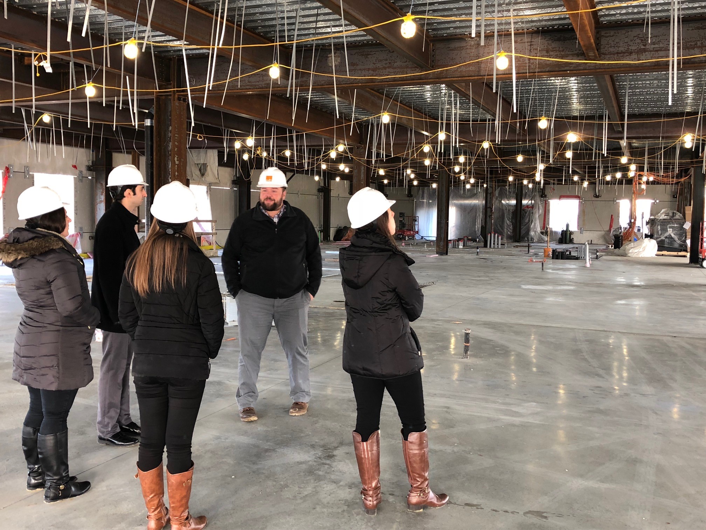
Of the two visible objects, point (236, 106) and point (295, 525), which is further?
point (236, 106)

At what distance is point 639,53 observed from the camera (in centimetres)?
823

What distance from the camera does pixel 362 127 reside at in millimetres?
18094

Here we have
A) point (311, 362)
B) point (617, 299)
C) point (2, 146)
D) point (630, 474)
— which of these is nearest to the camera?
point (630, 474)

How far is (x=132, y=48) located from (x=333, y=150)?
1104cm

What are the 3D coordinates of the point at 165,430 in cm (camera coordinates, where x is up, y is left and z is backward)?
(-79, 90, -279)

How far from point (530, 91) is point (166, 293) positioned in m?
12.1

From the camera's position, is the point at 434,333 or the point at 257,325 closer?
the point at 257,325

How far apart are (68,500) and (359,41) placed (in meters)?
8.20

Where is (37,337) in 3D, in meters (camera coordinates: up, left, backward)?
(-0.38, 1.65, -3.05)

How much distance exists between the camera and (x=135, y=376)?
2.71m

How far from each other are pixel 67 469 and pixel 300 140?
18254 millimetres

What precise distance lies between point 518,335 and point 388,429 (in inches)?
161

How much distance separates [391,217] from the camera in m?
3.07

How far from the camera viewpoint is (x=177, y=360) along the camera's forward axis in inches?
106

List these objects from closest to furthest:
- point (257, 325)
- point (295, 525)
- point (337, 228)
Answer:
1. point (295, 525)
2. point (257, 325)
3. point (337, 228)

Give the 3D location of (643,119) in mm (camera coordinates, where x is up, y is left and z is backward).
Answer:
(3831, -7657, -15344)

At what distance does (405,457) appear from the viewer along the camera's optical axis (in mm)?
3070

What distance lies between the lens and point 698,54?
786 centimetres

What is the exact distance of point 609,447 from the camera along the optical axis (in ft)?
13.1

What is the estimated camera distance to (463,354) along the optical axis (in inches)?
263

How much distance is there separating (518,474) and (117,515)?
90.4 inches

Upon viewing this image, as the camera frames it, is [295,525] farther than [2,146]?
No
